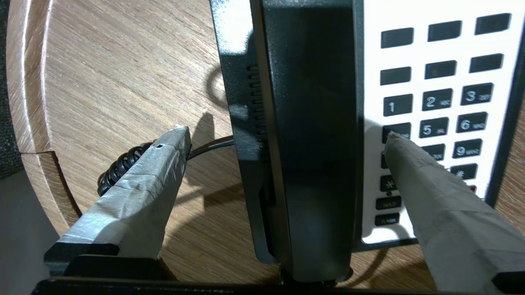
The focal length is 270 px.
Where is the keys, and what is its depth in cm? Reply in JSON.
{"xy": [438, 102], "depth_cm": 14.5}
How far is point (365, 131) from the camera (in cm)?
15.1
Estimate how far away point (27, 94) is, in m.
0.170
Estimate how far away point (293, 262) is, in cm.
14.1
